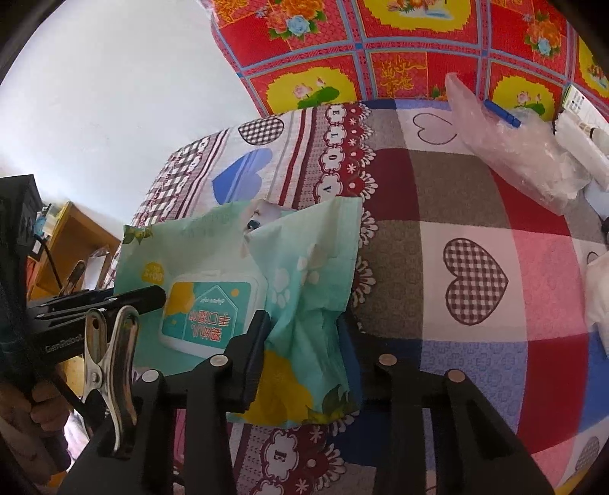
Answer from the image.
- What is the depth value of the point at column 137, row 201 in centimetres? Digits only.
= 54
- Which sits in front relative to the camera, the point at column 180, row 154 or the point at column 349, row 362?
= point at column 349, row 362
- I want to know how far the point at column 433, row 131 is from the camera. I need it in centimetres. Digits only.
= 18
- Report the depth value at the point at column 169, row 183. I need it in centimetres. Digits only.
= 29
- Which of the two, the point at column 378, row 423 or the point at column 133, row 112, is further from the camera?
= point at column 133, row 112
- Any idea how far the point at column 133, row 112 is from the point at column 169, row 183 in centimetres? Digits only.
= 18
- Say how far the point at column 180, row 154 is from the point at column 349, row 362. I need it in centimetres. Digits only.
= 39
